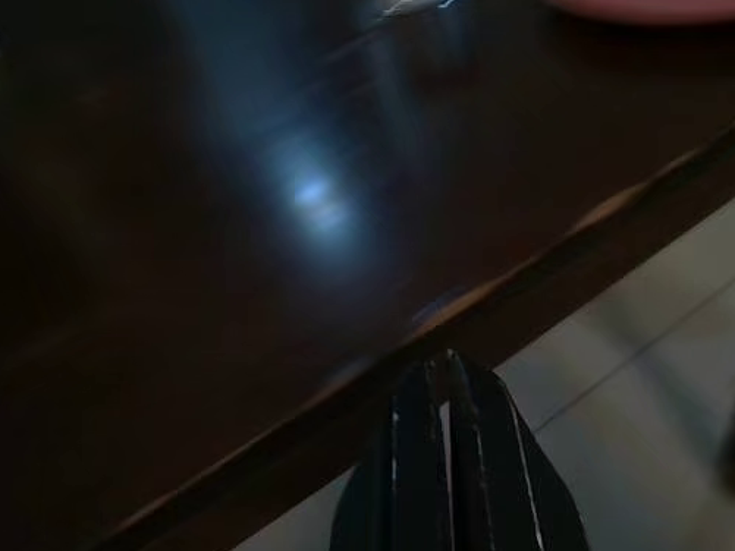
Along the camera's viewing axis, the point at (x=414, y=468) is 76 mm out.
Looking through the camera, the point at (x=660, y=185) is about 232 mm away.
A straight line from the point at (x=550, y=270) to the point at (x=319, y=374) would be 96 mm long.
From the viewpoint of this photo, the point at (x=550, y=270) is 224 mm away.
